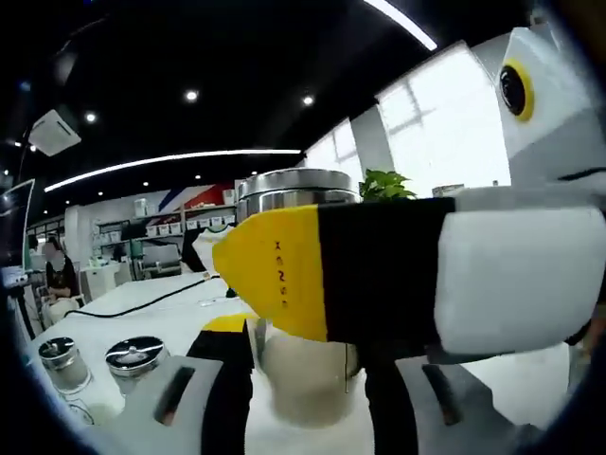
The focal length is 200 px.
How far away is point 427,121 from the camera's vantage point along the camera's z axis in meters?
1.882

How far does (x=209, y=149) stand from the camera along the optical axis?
12.024 ft

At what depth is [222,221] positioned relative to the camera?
185.35 inches

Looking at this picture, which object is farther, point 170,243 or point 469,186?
point 170,243

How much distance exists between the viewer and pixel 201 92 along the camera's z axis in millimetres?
2028

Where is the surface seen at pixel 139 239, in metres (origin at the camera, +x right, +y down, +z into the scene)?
(-2.988, 0.247, 2.561)

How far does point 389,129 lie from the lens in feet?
7.942

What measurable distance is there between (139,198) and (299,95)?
15.544 ft

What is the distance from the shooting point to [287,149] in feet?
13.512

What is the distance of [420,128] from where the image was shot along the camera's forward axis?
78.37 inches

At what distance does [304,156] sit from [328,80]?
7.486ft

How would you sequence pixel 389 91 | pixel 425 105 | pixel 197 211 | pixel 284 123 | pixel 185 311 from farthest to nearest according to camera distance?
1. pixel 197 211
2. pixel 284 123
3. pixel 389 91
4. pixel 425 105
5. pixel 185 311

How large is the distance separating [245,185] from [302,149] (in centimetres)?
464.4

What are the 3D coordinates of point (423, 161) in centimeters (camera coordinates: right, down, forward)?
(141.5, -78.5, 207.6)

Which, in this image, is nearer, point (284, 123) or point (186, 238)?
point (186, 238)

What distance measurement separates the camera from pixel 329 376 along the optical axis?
0.239 ft

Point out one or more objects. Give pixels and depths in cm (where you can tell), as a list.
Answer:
- black cable [145,305]
- bottle [306,383]: 7.2 cm

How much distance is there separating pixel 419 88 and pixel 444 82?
38.1 cm
